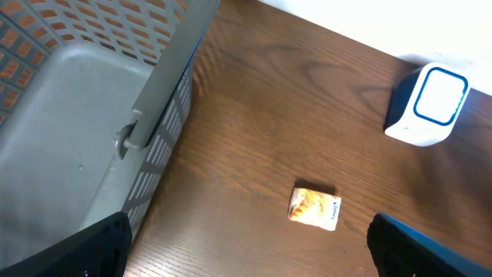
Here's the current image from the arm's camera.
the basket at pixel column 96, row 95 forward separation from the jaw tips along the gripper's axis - 12.5in
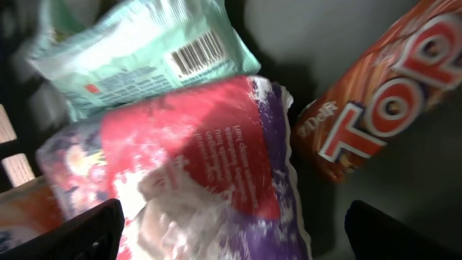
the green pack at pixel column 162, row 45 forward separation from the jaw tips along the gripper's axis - 1.8in
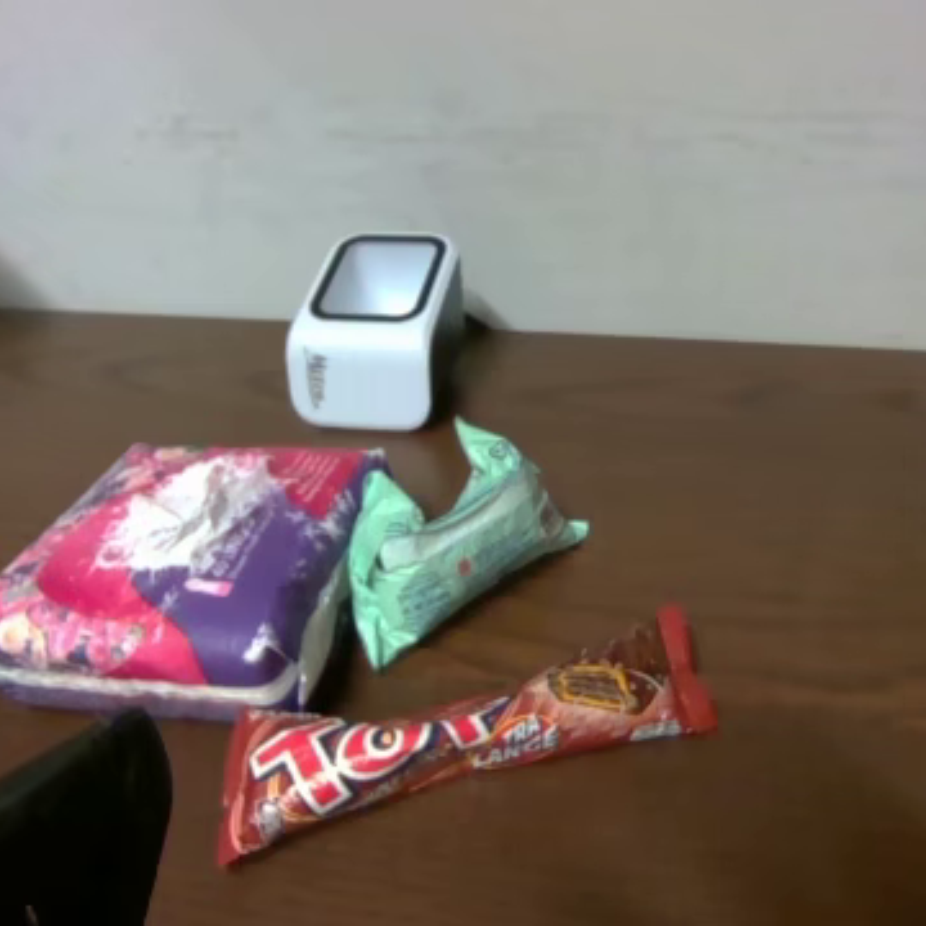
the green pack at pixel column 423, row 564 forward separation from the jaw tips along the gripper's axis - 8.2in
